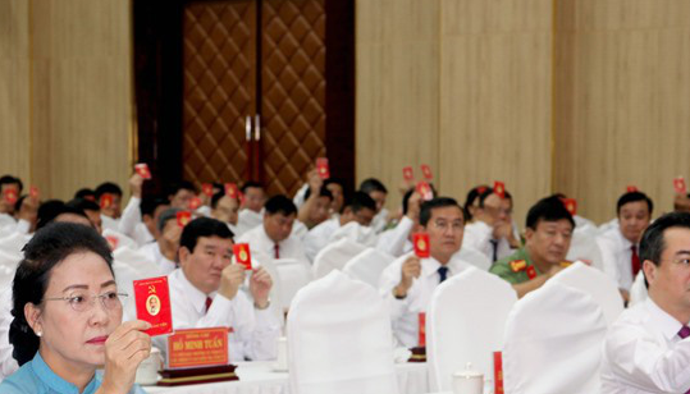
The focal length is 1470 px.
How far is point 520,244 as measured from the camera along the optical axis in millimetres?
9583

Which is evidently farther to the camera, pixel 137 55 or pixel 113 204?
pixel 137 55

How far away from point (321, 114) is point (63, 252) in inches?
425

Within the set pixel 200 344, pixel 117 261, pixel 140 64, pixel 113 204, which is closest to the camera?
pixel 200 344

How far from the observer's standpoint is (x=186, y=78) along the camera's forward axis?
47.3 ft

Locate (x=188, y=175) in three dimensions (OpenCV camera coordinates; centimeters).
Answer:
(-152, -20, 1440)

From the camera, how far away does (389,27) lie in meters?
12.7

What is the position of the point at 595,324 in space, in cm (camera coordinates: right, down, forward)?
(72, 36, 417)

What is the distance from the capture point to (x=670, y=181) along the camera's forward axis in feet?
37.1

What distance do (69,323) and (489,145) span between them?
30.1ft

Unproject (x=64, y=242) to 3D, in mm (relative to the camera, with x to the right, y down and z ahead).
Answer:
(-502, 82, 2655)

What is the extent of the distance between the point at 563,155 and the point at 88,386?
30.5 feet

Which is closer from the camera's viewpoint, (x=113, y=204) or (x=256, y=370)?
(x=256, y=370)

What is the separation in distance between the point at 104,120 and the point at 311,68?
2.44 meters

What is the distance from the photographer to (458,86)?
38.7ft

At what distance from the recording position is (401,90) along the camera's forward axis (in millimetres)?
12674

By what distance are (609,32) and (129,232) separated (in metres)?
4.05

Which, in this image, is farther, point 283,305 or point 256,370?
point 283,305

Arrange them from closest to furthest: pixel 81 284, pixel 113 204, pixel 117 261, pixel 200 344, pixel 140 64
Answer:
pixel 81 284, pixel 200 344, pixel 117 261, pixel 113 204, pixel 140 64

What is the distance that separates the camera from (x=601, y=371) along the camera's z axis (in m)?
3.74

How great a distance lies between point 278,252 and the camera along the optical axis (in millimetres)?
9142

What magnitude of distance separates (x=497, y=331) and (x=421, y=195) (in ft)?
14.7

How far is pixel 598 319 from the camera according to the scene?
4185mm
